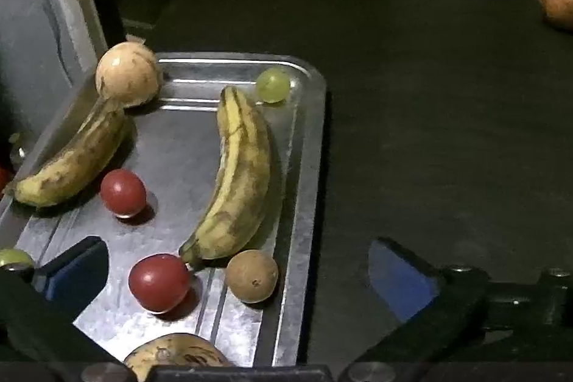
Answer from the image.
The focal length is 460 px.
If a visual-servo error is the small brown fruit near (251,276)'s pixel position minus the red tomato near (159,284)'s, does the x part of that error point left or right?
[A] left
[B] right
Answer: B
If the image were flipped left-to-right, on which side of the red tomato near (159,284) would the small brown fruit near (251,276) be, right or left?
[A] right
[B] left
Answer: B
